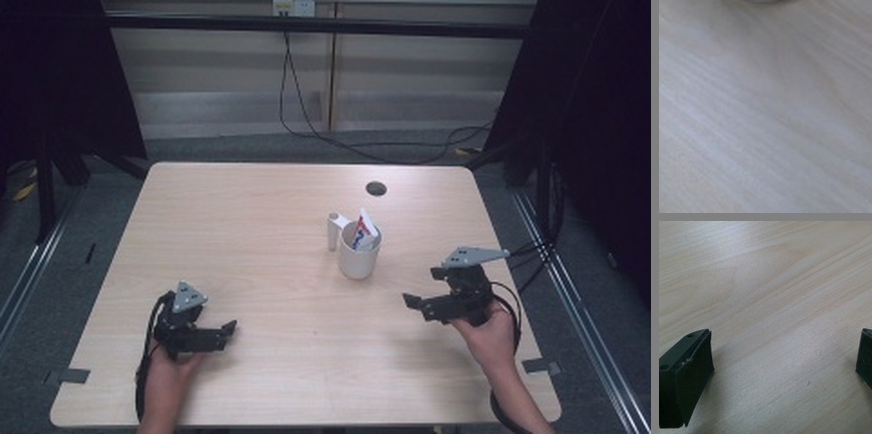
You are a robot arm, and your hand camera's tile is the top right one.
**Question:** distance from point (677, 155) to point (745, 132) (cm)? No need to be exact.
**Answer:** approx 3 centimetres

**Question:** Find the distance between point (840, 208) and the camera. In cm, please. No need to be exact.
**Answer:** Point (840, 208) sits about 17 centimetres away.

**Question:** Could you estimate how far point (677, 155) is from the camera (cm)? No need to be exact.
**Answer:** The camera is 18 centimetres from point (677, 155).

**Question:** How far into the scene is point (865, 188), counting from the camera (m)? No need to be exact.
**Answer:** Somewhere near 0.17 metres.

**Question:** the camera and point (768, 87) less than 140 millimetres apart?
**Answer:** No.

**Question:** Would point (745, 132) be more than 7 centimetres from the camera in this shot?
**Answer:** Yes.

